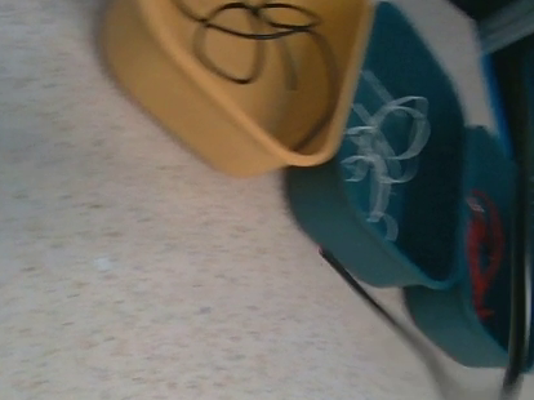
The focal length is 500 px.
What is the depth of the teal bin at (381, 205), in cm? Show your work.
True size ≈ 24.6 cm
Edges: (371, 284), (382, 3)
Size in the image = √((382 − 371)² + (284 − 3)²) = 281 px
Depth = focal length × true size ÷ size in the image = 500 × 24.6 ÷ 281 = 43.8 cm
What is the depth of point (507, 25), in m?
0.78
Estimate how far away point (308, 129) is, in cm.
35.8
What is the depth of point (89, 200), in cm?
27.7
